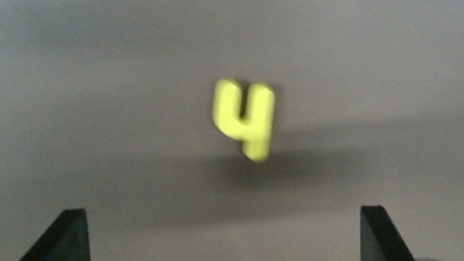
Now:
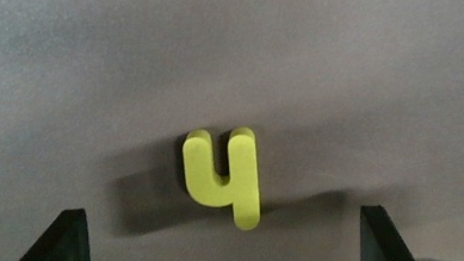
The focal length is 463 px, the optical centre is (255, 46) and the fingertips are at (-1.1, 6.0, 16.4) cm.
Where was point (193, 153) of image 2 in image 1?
[222, 94]
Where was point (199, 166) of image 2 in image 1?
[226, 105]
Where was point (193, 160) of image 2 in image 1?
[222, 100]
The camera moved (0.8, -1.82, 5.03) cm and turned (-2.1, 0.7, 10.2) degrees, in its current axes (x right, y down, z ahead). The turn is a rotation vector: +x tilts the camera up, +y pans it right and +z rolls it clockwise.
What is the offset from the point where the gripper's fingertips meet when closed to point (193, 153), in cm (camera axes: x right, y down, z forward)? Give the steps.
Same point in image 1: (222, 94)
Lens distortion: small
With the camera's turn undone = (222, 94) rotated by (2.1, -0.7, -10.2) degrees = (224, 83)
Shift in y = 83 - 153 = -70 px
Pixels from centre = 83 - 46 = 37 px
Depth = (focal length · move down - pixels from centre · move ahead) / shift = (463 · (-1.82) - 37 · 5.03) / (-70) = (-842.66 - 186.11) / (-70) = -1028.77 / (-70) = 14.7 cm
Right of the camera = (x - centre x) · depth / focal length = (193 - 255) · 14.7 / 463 = -2.0 cm
Down from the camera = (y - centre y) · depth / focal length = (153 - 46) · 14.7 / 463 = 3.4 cm
From the fingertips = (right, down, depth) - fingertips = (-2.0, 3.4, 14.7) - (-1.1, 6.0, 16.4) = (-0.9, -2.6, -1.7) cm
Would the fingertips close on that exact spot? no
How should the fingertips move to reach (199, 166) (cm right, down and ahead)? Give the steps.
Same point in image 1: (226, 105)
Lens distortion: small
With the camera's turn undone = (226, 105) rotated by (2.1, -0.7, -10.2) degrees = (230, 93)
Shift in y = 93 - 166 = -73 px
Pixels from centre = 93 - 46 = 47 px
Depth = (focal length · move down - pixels from centre · move ahead) / shift = (463 · (-1.82) - 47 · 5.03) / (-73) = (-842.66 - 236.41) / (-73) = -1079.07 / (-73) = 14.8 cm
Right of the camera = (x - centre x) · depth / focal length = (199 - 255) · 14.8 / 463 = -1.8 cm
Down from the camera = (y - centre y) · depth / focal length = (166 - 46) · 14.8 / 463 = 3.8 cm
From the fingertips = (right, down, depth) - fingertips = (-1.8, 3.8, 14.8) - (-1.1, 6.0, 16.4) = (-0.7, -2.2, -1.6) cm
Would the fingertips close on that exact spot? no
